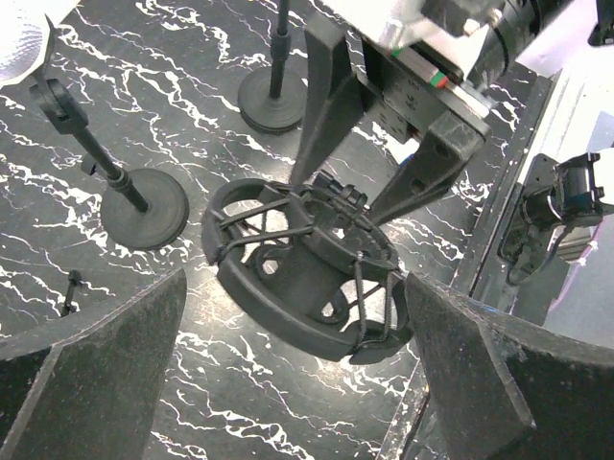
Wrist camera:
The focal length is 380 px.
The left-right offset of the white microphone at 24,26 with respect to the end effector is one hundred one millimetres to the left.
The forward offset of the white microphone at 24,26 from the gripper's fingertips along the gripper's axis is sixty-six millimetres.
